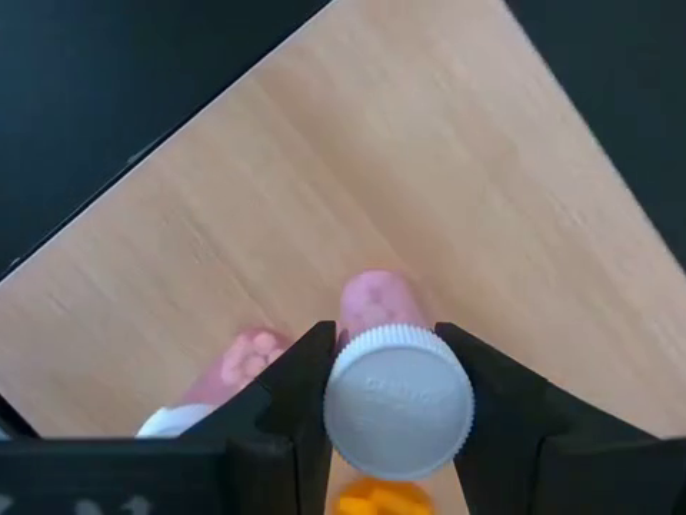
Along the camera's viewing axis, pixel [382, 92] is 5 in out.
Pixel [465, 261] is at a depth of 6 in.
Depth-wise, of pixel [185, 238] and pixel [658, 190], the nearer is pixel [185, 238].
Going straight from pixel [307, 103] to pixel [185, 238] covers 2 in.
